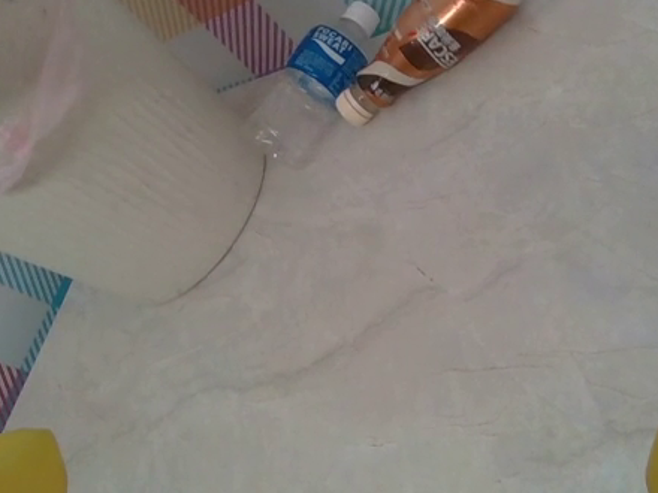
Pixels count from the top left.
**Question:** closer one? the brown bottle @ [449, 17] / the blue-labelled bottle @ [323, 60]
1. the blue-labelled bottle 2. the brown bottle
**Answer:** 2. the brown bottle

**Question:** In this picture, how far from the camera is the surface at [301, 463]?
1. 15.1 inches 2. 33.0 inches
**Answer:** 1. 15.1 inches

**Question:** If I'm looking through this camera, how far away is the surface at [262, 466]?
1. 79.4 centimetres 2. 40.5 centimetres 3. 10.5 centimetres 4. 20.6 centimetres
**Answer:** 2. 40.5 centimetres

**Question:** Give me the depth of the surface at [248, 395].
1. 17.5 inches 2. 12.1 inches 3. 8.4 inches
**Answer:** 1. 17.5 inches

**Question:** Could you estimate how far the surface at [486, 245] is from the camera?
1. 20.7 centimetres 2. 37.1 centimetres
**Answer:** 2. 37.1 centimetres

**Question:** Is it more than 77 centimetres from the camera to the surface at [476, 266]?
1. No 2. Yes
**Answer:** 1. No

